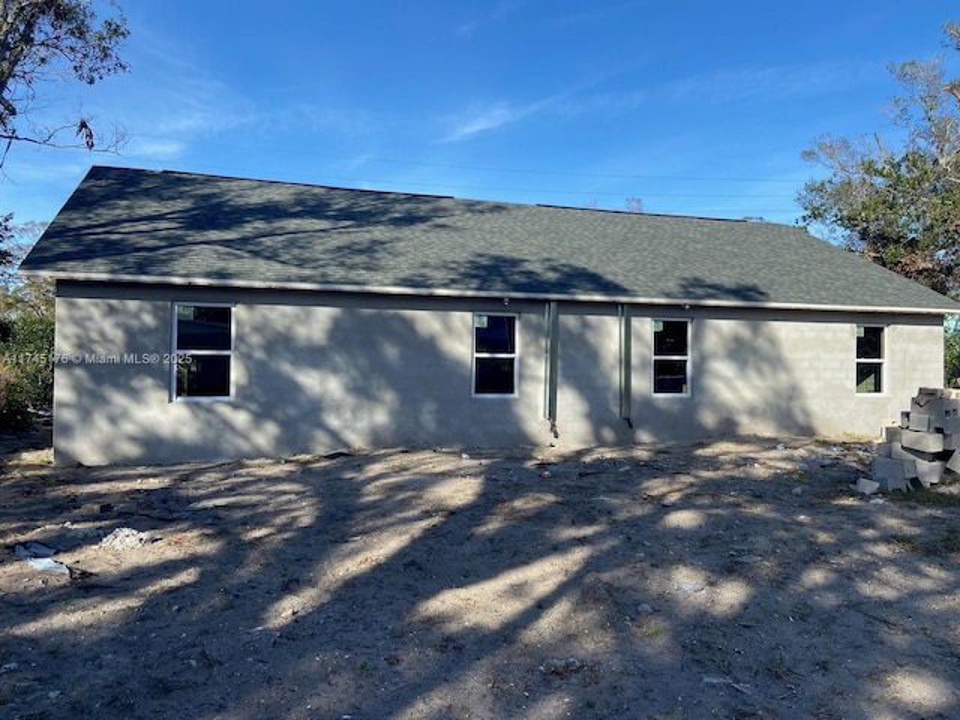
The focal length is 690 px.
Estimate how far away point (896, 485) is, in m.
8.703
